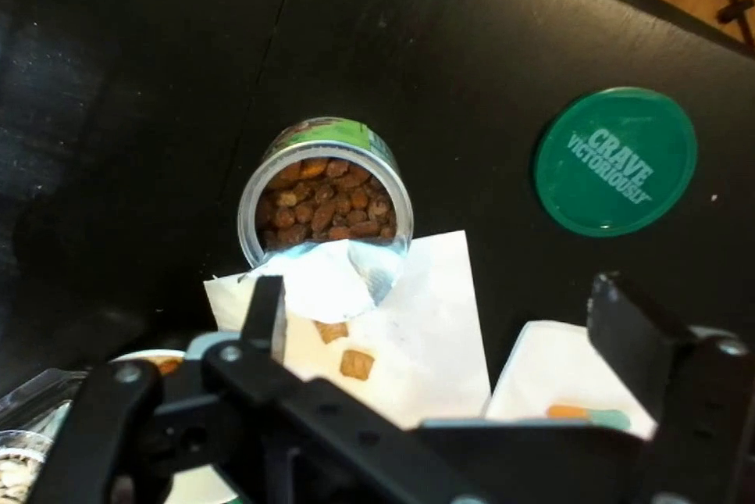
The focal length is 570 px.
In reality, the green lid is 8.8 cm wide.
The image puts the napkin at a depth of 38.1 cm.
